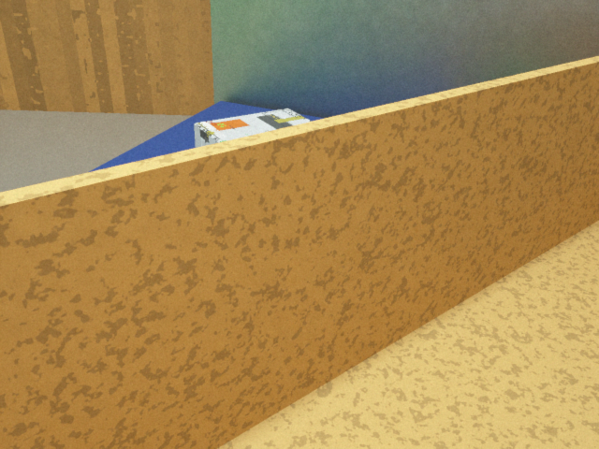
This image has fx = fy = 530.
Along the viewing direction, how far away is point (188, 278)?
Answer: 6.1 inches
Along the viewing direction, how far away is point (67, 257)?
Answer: 5.0 inches
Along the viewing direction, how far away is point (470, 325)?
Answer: 10.5 inches
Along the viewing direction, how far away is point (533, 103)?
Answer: 9.5 inches
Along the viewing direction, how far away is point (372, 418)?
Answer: 8.4 inches
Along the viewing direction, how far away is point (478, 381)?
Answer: 9.2 inches
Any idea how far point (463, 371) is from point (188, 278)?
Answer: 5.7 inches
